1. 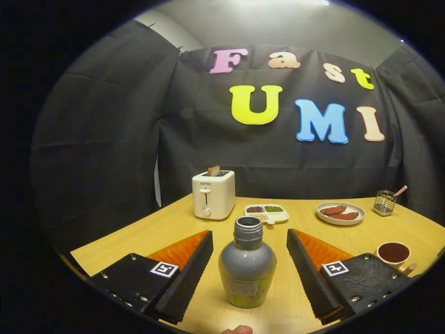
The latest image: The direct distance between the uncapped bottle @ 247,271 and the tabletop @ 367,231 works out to 41.3 centimeters.
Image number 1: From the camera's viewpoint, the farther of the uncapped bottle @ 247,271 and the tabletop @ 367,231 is the tabletop.
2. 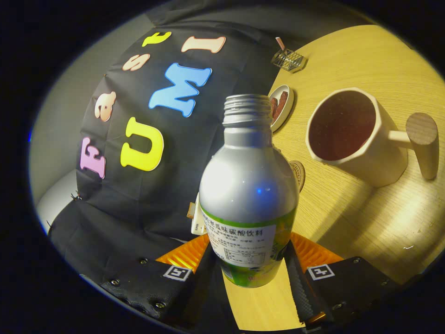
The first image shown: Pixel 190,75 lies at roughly 84.1 centimeters from the camera.
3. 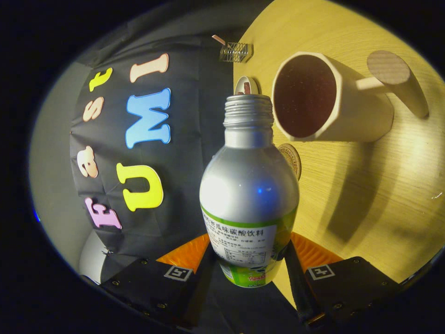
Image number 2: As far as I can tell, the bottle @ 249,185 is 7.2 centimeters from the camera.
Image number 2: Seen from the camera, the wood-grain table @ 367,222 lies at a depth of 9.7 centimeters.
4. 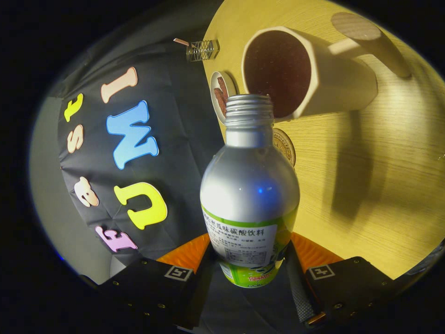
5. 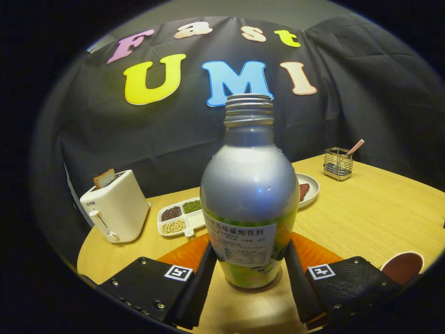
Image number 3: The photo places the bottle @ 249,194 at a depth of 7.1 centimeters.
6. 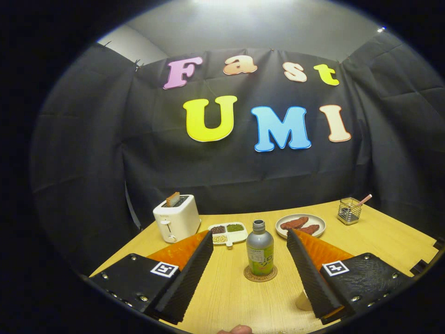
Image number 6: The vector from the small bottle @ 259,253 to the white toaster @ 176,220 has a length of 29.5 centimeters.
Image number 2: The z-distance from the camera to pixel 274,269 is 10.2 centimeters.
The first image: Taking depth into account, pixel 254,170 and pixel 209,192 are 38.2 centimeters apart.
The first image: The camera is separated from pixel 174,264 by 8.6 centimeters.
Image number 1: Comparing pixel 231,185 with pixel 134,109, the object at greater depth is pixel 134,109.
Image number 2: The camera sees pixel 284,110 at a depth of 35.6 centimeters.
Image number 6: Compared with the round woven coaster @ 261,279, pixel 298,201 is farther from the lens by 49.6 centimeters.
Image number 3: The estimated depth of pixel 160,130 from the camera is 70.6 centimeters.
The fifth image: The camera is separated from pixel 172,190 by 60.5 centimeters.
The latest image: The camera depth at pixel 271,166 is 75.7 centimeters.
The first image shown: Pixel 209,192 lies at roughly 43.7 centimeters from the camera.
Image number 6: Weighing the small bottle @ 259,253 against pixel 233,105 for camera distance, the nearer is the small bottle @ 259,253.
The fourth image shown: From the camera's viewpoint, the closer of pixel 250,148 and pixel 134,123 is pixel 250,148.
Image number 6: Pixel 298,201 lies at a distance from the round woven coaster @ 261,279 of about 61.2 centimeters.
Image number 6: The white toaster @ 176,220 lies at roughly 44.5 centimeters from the camera.
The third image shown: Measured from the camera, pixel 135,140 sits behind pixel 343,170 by 56.0 centimeters.
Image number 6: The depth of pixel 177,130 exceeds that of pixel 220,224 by 21.7 centimeters.
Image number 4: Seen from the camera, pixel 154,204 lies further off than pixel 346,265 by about 68.6 centimeters.
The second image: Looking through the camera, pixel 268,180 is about 7.3 centimeters away.
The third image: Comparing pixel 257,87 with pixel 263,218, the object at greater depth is pixel 257,87.
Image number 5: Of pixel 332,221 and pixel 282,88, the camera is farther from pixel 282,88.
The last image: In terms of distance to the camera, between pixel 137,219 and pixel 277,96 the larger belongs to pixel 137,219.
